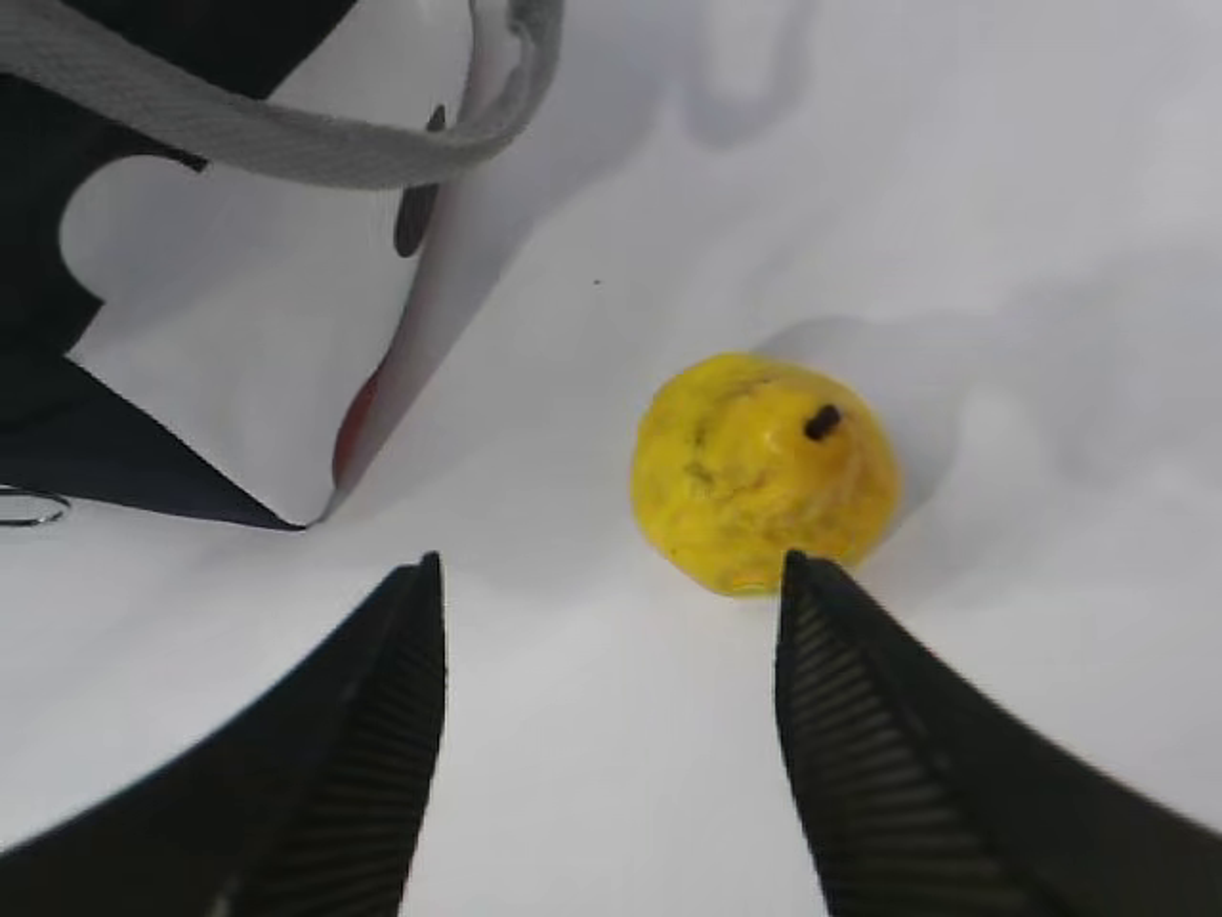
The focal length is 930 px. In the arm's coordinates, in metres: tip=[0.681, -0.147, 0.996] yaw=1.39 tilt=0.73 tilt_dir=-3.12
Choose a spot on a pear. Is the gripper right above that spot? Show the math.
Pear: at (760, 474)
Spot straight below the gripper: (702, 665)
Gap right in the image ~ 0.022 m
Gap up in the image ~ 0.042 m
Image right, in the arm's axes = (cos(yaw), sin(yaw)) = (cos(1.39), sin(1.39)) = (0.180, 0.984)
Image up, in the arm's axes = (-sin(yaw), cos(yaw)) = (-0.984, 0.180)
Move = gap right * image right + gap up * image up = 0.022 * (0.180, 0.984) + 0.042 * (-0.984, 0.180) = (-0.037, 0.029) m
Goal = tip + move = (0.681, -0.147) + (-0.037, 0.029) = (0.644, -0.118) m
Length of the move = sqrt((-0.037)**2 + 0.029**2) = 0.047 m
Lined up (within 0.02 m)? 0.047 >= 0.02, so no
